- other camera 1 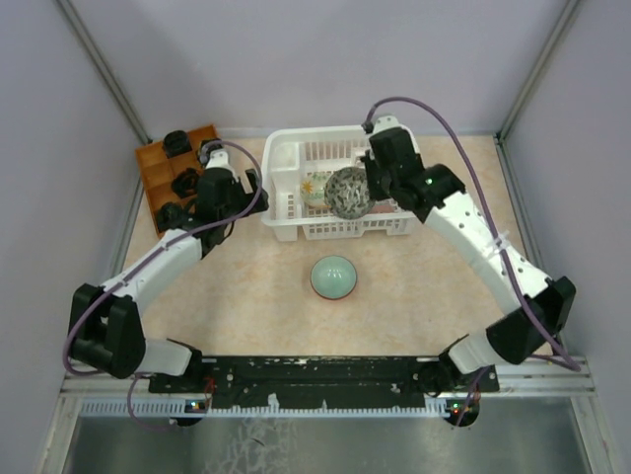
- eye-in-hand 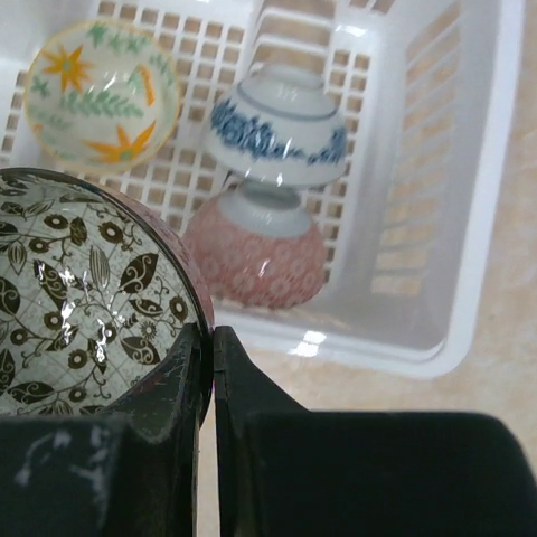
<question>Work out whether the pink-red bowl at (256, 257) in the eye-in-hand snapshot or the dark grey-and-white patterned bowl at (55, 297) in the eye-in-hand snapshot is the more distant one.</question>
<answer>the pink-red bowl</answer>
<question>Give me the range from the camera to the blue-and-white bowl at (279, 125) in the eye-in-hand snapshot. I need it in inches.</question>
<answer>approx. 11.7 inches</answer>
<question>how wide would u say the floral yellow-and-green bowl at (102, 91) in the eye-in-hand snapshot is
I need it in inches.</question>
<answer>approx. 4.6 inches</answer>
